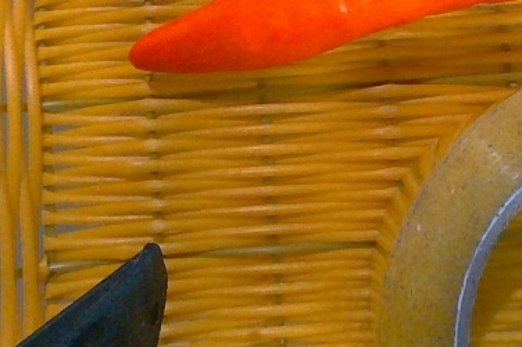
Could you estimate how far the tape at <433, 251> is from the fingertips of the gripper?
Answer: 1.0 centimeters
